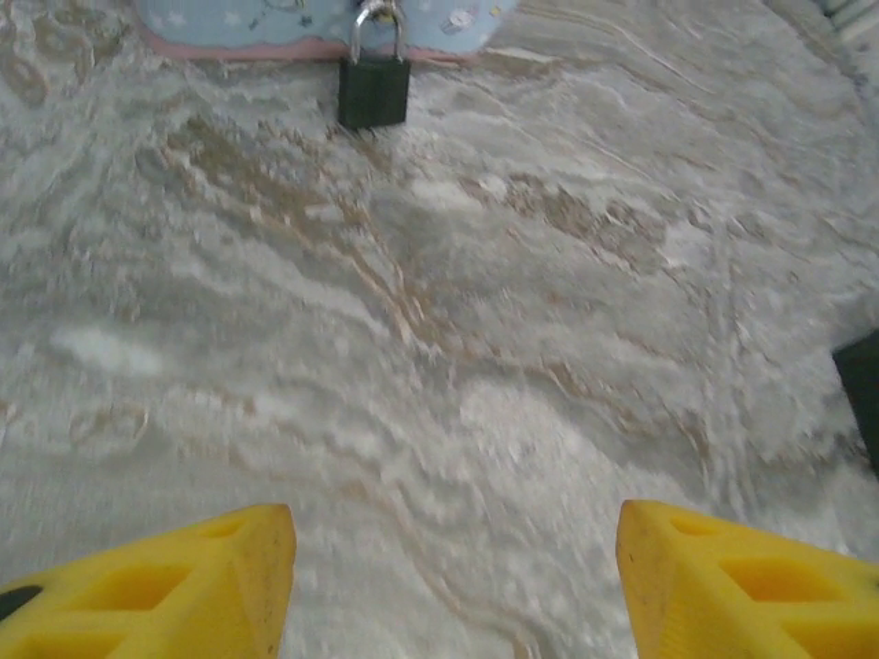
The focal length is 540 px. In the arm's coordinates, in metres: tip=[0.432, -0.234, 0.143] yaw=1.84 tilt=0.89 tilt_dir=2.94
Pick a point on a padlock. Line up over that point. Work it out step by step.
Padlock: at (374, 85)
Where the gripper would land: (291, 518)
Error right in the picture ≈ 0.011 m
Error up in the picture ≈ 0.176 m
Picture right, in the arm's axes = (cos(yaw), sin(yaw)) = (cos(1.84), sin(1.84)) = (-0.266, 0.964)
Picture up, in the arm's axes = (-sin(yaw), cos(yaw)) = (-0.964, -0.266)
Move = error right * picture right + error up * picture up = 0.011 * (-0.266, 0.964) + 0.176 * (-0.964, -0.266) = (-0.173, -0.036) m
Goal = tip + move = (0.432, -0.234) + (-0.173, -0.036) = (0.259, -0.270) m
Length of the move = sqrt((-0.173)^2 + (-0.036)^2) = 0.177 m
Lined up already (within 0.02 m)? 0.177 >= 0.02, so no
